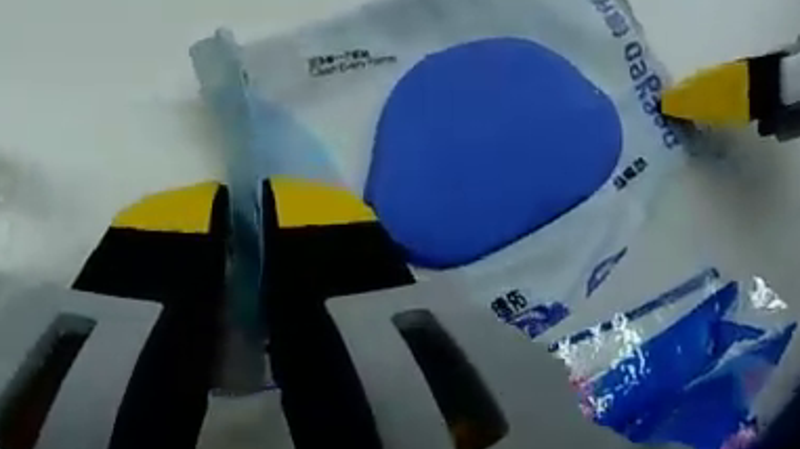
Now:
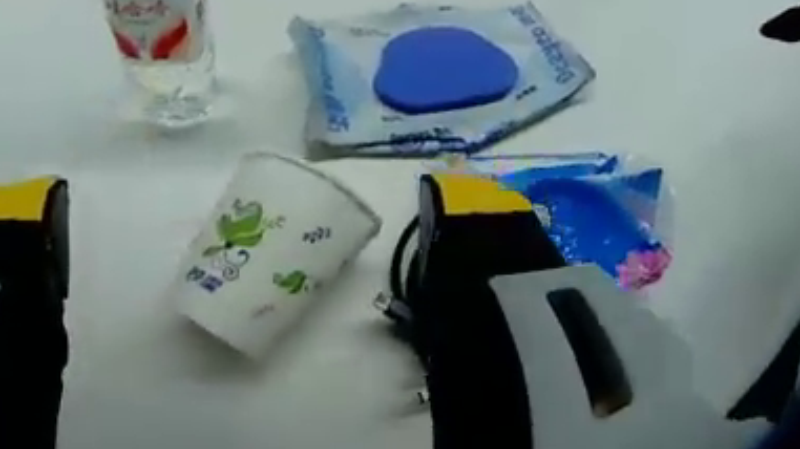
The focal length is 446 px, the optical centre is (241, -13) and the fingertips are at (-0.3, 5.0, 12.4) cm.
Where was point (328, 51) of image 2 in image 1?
[262, 122]
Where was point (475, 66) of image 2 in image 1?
[563, 126]
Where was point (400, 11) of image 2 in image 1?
[413, 1]
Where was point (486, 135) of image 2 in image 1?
[586, 281]
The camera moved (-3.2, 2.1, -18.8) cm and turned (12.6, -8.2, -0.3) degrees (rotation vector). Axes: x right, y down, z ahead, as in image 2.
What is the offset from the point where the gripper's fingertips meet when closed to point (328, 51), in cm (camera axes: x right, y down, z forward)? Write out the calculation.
Match in image 1: (262, 122)
Lens distortion: small
Corrected for the turn = (262, 122) rotated by (-12.6, 8.2, 0.3) degrees = (331, 243)
Shift in y = 243 − 51 = 192 px
Pixels from centre = 243 − (-13) = 256 px
Depth = (focal length × move down − pixels from centre × move ahead) ÷ shift = (446 × 2.1 − 256 × (-18.8)) ÷ 192 = (936.6 − (-4812.8)) ÷ 192 = 5749.4 ÷ 192 = 29.9 cm
Right of the camera = (x − centre x) × depth ÷ focal length = (328 − 241) × 29.9 ÷ 446 = 5.8 cm
Down from the camera = (y − centre y) × depth ÷ focal length = (51 − (-13)) × 29.9 ÷ 446 = 4.3 cm
Offset = (right, down, depth) − fingertips = (5.8, 4.3, 29.9) − (-0.3, 5.0, 12.4) = (6.1, -0.7, 17.5) cm
Would the fingertips close on that exact spot? no
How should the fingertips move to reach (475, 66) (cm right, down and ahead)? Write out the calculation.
Match in image 1: (563, 126)
Lens distortion: too large to triangulate
Depth by eye ≈ 28.2 cm
Right of the camera ≈ 16.6 cm
Down from the camera ≈ 5.6 cm
Offset = (right, down, depth) − fingertips = (16.6, 5.6, 28.2) − (-0.3, 5.0, 12.4) = (16.9, 0.6, 15.8) cm
Would the fingertips close on that exact spot? no
